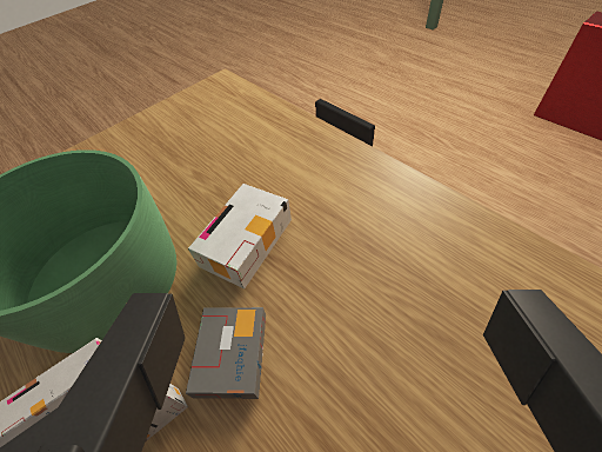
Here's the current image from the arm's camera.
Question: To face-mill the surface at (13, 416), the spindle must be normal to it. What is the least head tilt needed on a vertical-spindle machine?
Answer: 0 degrees

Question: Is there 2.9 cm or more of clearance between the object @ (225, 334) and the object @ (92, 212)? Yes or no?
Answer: Yes

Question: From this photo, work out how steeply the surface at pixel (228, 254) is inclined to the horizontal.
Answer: 0 degrees

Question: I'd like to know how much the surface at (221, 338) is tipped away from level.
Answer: 0 degrees

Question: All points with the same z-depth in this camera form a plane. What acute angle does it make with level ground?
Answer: 38 degrees

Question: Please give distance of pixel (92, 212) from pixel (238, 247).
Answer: 22.9 cm

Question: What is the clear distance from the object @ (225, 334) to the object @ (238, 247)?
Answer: 3.3 cm

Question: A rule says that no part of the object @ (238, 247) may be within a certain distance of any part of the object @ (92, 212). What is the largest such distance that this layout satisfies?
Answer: 2.4 cm

